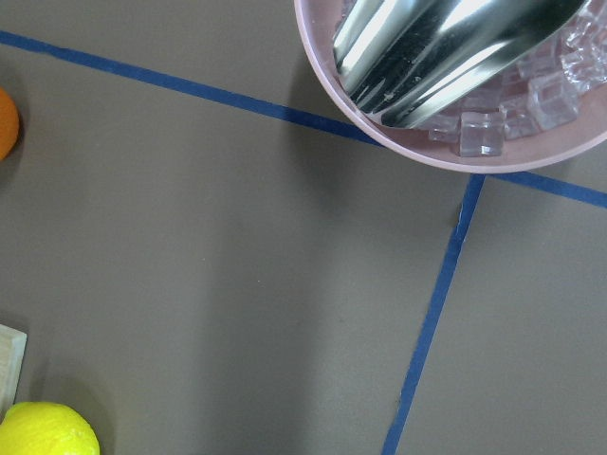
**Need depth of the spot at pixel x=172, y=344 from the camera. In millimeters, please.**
About 353 millimeters

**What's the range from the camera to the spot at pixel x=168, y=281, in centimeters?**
About 35 centimeters

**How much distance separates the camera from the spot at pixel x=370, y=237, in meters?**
About 0.33 meters

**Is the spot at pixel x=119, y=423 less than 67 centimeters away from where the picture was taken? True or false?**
True

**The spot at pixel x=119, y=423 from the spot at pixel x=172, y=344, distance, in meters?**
About 0.08 meters

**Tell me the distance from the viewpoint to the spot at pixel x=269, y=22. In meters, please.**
About 0.33 meters

